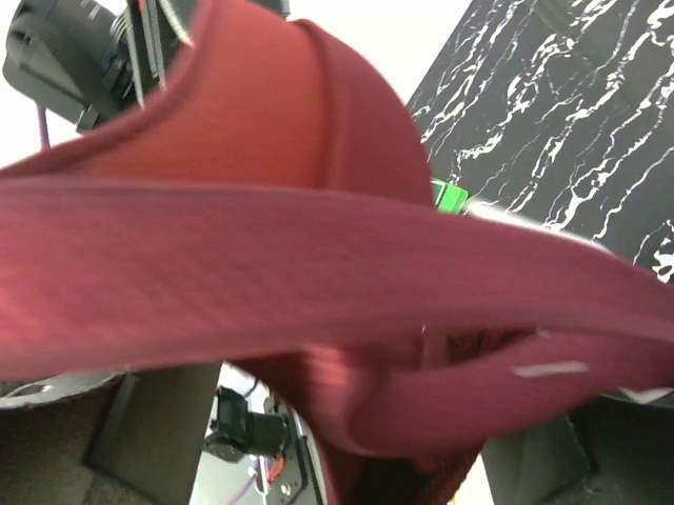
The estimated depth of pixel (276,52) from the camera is 71 mm.
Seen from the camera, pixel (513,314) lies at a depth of 59 mm.
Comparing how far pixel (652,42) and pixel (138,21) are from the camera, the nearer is pixel (138,21).
